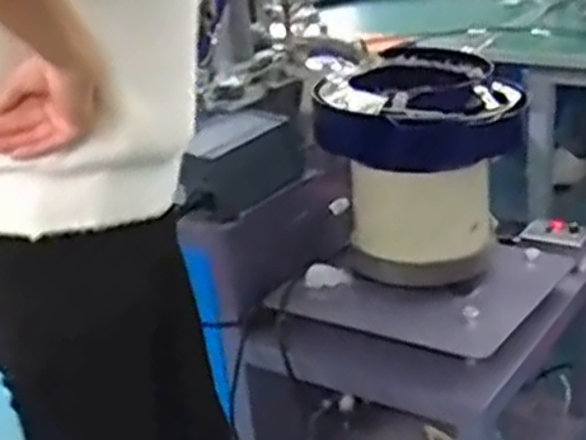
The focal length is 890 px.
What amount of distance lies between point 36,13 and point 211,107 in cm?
82.9

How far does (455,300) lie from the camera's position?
1290 millimetres

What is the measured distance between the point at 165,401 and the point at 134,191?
0.996 feet

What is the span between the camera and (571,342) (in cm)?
178.1

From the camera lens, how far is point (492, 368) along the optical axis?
120.5cm

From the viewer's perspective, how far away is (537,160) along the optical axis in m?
1.949

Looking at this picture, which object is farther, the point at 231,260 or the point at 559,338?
the point at 559,338

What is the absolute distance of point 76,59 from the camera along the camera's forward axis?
75.4 centimetres

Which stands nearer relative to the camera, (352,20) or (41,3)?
(41,3)

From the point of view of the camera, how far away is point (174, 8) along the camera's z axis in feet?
2.947

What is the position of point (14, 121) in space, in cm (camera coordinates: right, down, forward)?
(-24.4, -8.6, 82.7)

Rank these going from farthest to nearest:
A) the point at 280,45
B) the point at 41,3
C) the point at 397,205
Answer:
the point at 280,45 > the point at 397,205 > the point at 41,3

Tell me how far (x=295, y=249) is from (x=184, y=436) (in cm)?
55.5

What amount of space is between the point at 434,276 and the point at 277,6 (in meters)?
0.663

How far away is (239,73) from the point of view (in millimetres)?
1557

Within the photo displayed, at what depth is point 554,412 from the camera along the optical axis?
1.805m

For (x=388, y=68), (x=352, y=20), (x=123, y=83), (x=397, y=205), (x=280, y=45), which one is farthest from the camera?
(x=352, y=20)

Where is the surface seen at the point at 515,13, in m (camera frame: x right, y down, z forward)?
(0.555, -0.517, 2.211)

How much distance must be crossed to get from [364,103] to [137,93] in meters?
0.421

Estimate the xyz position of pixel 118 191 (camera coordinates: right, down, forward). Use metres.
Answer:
(-0.163, -0.026, 0.869)

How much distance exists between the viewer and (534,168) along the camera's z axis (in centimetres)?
193.4

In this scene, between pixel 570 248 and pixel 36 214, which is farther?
pixel 570 248

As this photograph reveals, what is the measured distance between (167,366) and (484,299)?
540 mm
